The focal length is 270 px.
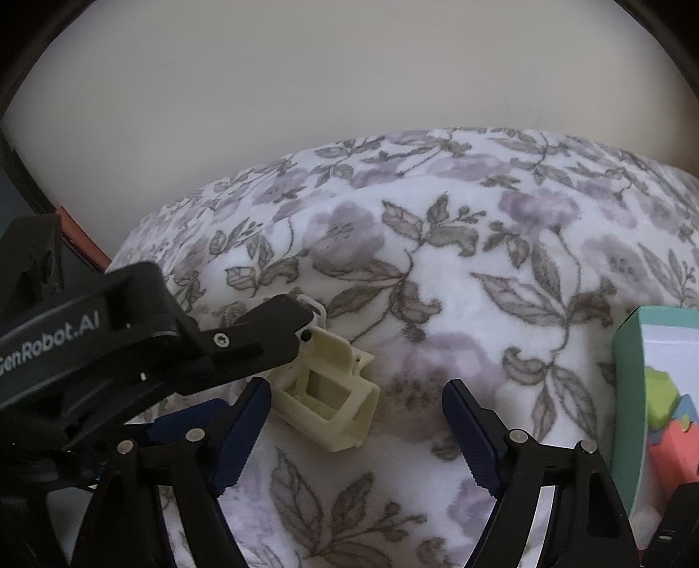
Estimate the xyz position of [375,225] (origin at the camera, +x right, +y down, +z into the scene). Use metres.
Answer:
(0.015, -0.061, 0.192)

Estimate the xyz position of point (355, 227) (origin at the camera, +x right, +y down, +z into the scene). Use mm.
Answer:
(1, -61, 198)

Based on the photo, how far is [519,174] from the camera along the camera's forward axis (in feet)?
0.586

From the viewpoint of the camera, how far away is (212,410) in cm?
13.8

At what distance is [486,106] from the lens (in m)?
0.218

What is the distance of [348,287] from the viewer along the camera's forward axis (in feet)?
0.566

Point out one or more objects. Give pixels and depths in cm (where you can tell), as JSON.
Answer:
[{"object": "plain wall", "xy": [350, 88], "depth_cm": 24.8}, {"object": "watch", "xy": [313, 304]}, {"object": "teal box", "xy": [629, 393]}, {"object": "cream stand", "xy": [332, 393], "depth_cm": 11.6}]

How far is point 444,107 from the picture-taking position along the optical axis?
0.237 m

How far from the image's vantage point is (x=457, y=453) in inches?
4.12

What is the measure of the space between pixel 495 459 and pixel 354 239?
166mm

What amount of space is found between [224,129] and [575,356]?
0.508m

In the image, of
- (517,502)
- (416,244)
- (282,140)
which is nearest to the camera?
(517,502)

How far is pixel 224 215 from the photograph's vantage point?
305 millimetres

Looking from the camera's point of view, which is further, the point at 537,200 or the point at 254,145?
the point at 254,145

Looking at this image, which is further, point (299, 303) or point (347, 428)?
point (299, 303)

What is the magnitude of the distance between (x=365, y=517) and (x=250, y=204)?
326mm

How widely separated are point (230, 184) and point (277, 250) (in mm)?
258

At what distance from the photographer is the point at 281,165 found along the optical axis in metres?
0.323
